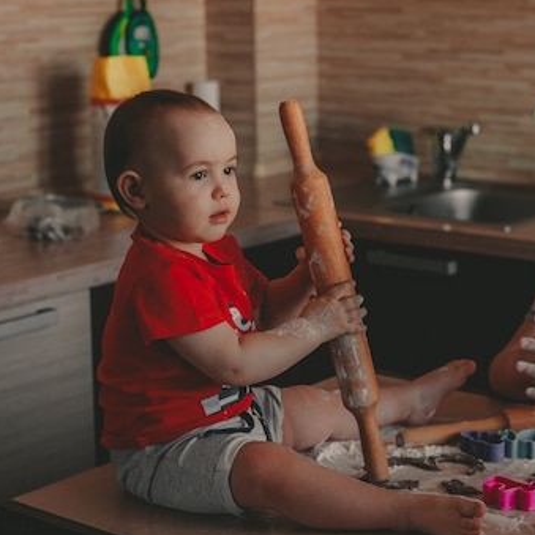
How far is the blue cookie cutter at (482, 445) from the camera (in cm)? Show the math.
Opposite edges: (459, 444), (505, 446)
Real size parallel to the image plane: about 6.0 cm
Apparent size = sqrt((505 - 459)^2 + (446 - 444)^2) = 46 px
Focal length: about 1490 px
Depth = focal length * real size / apparent size = 1490 * 6.0 / 46 = 194.3 cm
